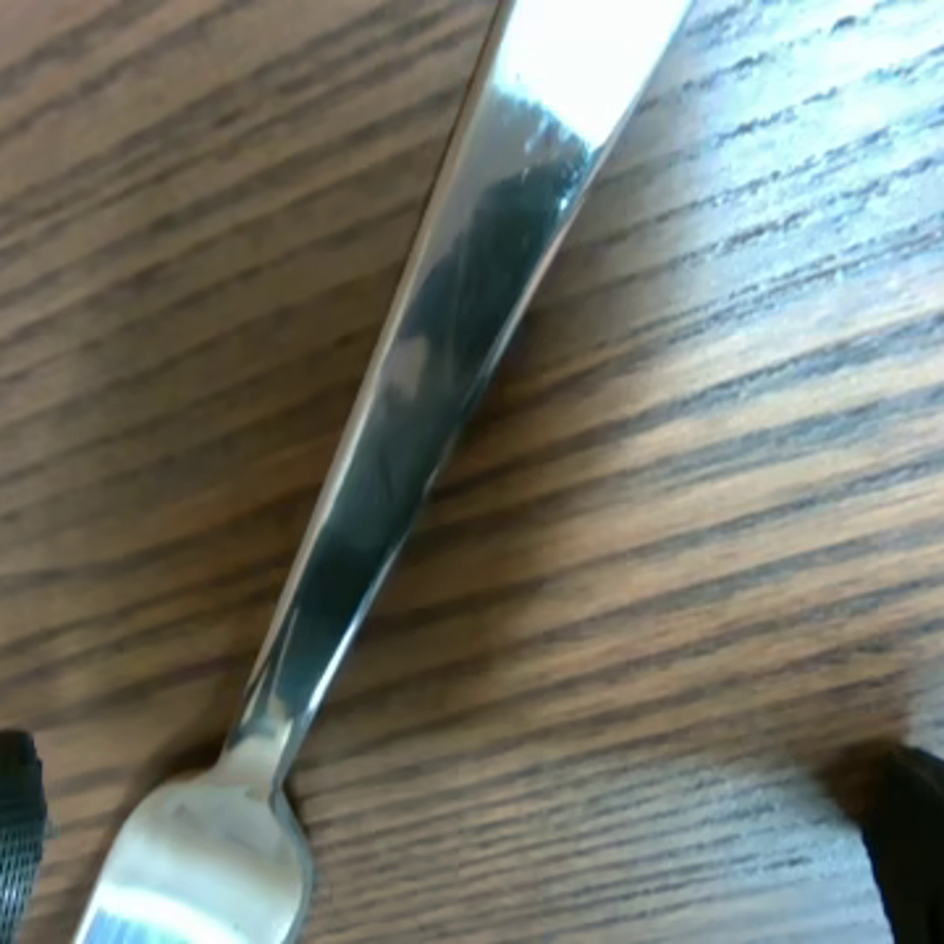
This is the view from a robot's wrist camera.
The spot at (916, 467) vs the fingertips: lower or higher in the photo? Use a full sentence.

In the photo, the spot at (916, 467) appears higher than the fingertips.

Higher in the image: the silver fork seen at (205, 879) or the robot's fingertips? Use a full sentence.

The robot's fingertips are higher in the image.

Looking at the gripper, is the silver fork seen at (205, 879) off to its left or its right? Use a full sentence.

In this image, the silver fork seen at (205, 879) sits on the gripper's left.

